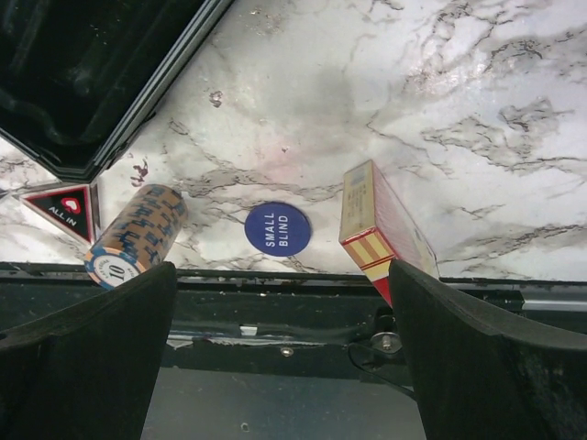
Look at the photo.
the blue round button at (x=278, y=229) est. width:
4.8 cm
